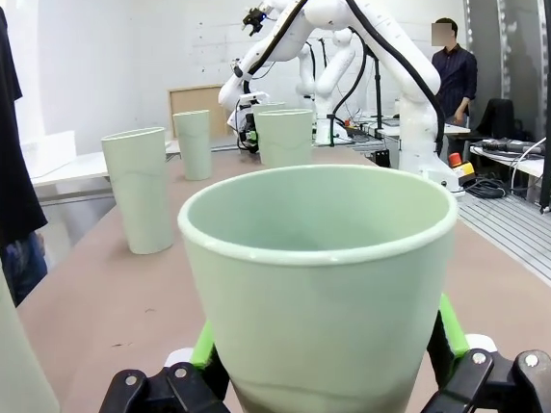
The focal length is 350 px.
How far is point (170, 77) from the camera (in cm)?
328.6
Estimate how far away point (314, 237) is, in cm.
13.7
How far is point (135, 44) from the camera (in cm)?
308.3
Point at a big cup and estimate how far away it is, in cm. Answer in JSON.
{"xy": [284, 130], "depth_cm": 51.0}
